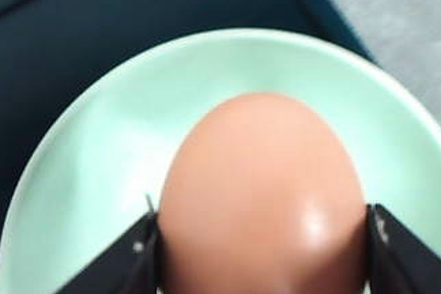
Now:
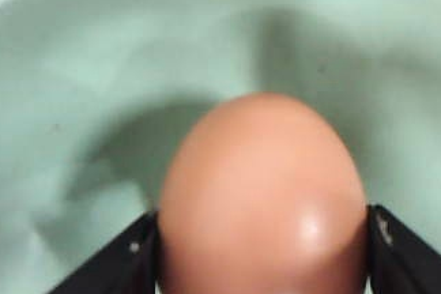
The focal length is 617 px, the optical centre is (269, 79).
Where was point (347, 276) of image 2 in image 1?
moved
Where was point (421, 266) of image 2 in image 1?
on the gripper
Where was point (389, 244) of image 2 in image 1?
on the gripper
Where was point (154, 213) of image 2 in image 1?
on the gripper
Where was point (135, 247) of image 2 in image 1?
on the gripper
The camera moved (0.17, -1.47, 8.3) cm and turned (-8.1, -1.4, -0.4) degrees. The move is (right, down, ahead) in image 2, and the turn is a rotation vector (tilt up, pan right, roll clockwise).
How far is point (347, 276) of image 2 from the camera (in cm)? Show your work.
Match in image 1: it moved, so can't triangulate
Depth by eye: about 11.3 cm
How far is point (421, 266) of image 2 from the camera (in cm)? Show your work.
Match in image 1: it moves with the camera, so can't triangulate
Depth by eye: about 10.0 cm
